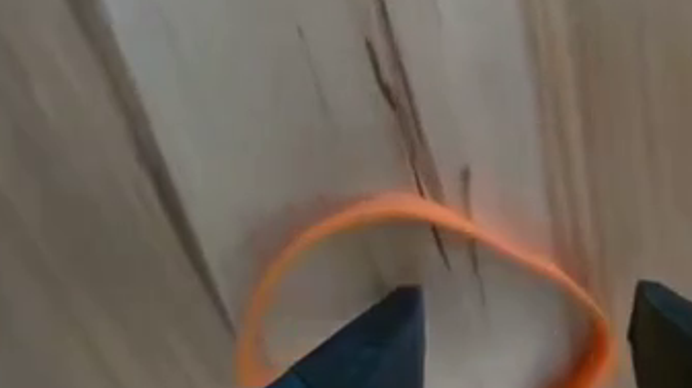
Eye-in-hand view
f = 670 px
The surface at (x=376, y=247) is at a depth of 10.8 centimetres.
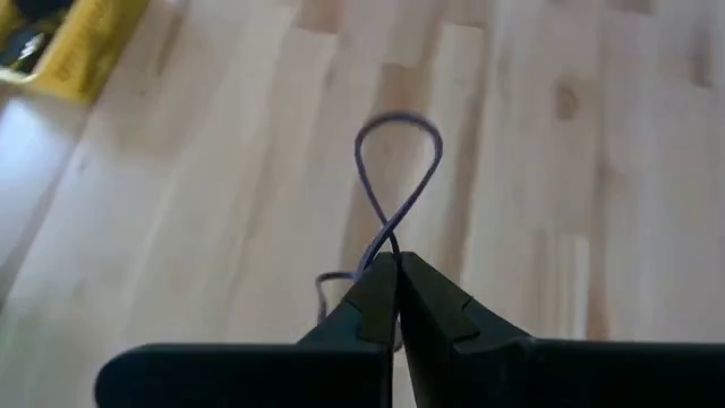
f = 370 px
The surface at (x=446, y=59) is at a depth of 30.4 centimetres.
